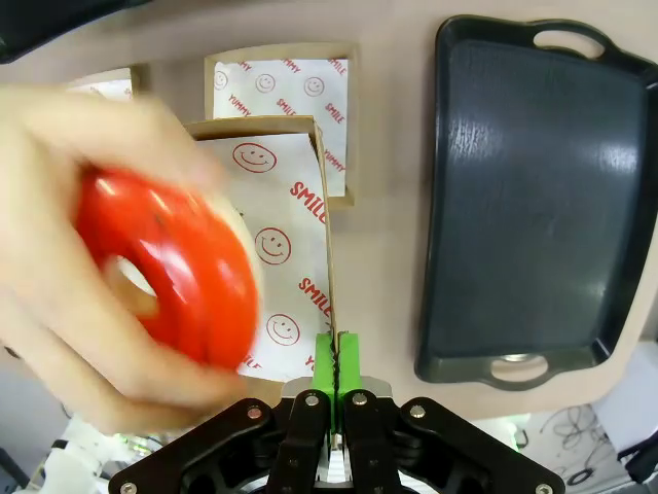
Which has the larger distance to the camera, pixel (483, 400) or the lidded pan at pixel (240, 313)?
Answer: Not visible.
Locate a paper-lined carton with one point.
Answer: (279, 237)
